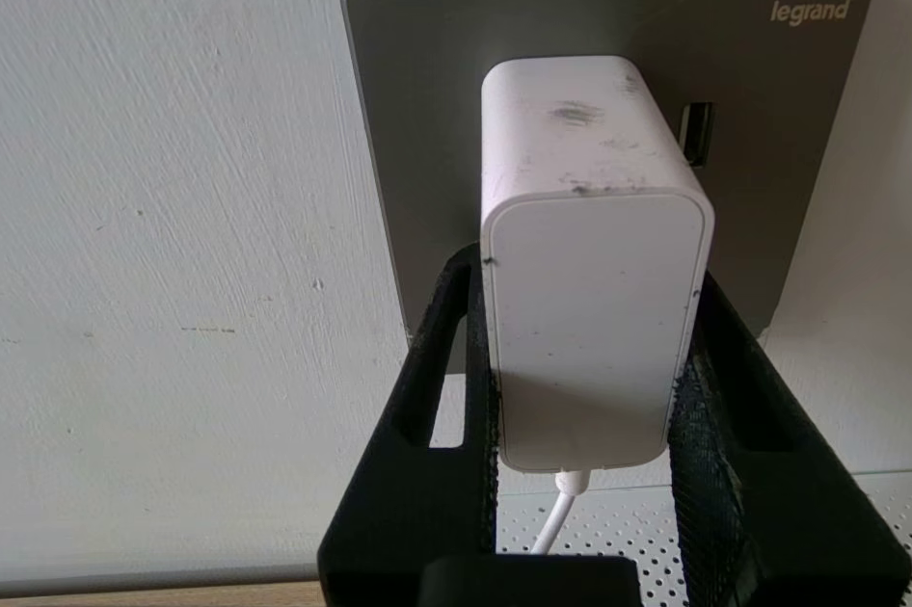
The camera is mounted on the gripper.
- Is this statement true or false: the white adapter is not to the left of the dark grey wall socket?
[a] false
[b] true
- [a]
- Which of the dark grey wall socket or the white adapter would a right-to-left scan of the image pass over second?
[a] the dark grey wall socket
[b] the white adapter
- [b]
